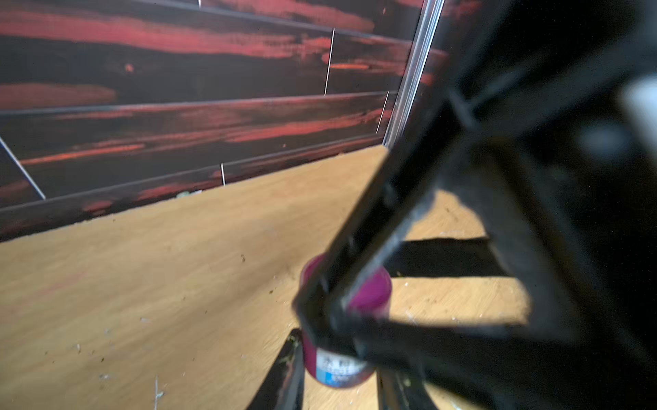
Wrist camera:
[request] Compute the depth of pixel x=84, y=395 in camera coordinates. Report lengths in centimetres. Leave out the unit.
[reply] 19.8
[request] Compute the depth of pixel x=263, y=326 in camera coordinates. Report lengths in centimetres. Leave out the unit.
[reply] 26.4
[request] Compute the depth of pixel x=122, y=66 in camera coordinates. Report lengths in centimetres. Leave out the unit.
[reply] 27.6
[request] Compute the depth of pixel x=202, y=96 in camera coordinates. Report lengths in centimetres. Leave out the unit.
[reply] 34.7
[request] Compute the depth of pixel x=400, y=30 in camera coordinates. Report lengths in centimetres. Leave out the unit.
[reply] 53.5
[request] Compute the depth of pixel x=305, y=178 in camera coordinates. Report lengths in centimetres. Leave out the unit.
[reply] 50.8
